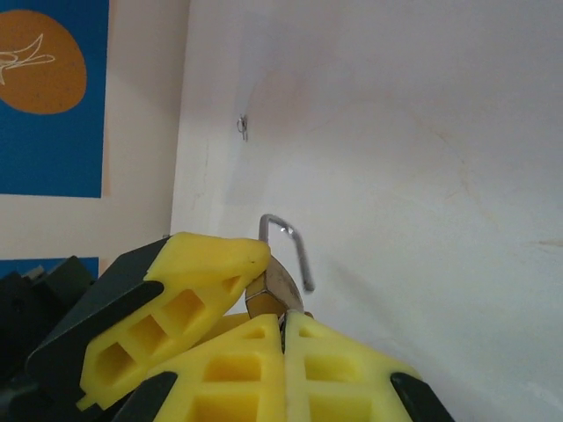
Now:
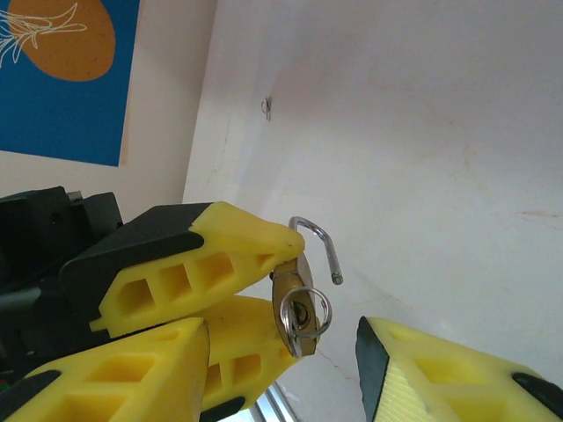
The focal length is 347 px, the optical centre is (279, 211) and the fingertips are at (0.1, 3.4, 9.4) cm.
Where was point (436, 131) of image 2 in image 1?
[425, 145]
